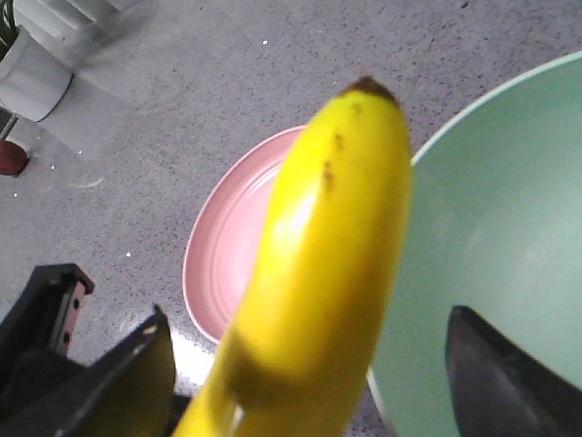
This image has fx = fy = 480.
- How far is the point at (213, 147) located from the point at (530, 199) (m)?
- Looks like 0.385 m.
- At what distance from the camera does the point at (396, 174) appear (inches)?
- That's 4.0 in.
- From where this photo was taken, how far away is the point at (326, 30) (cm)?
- Estimated at 52.8 cm.
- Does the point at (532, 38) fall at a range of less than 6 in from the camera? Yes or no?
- no
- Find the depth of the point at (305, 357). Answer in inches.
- The camera is 3.9 in from the point at (305, 357).
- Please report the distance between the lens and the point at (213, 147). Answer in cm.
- Depth: 55.7 cm.
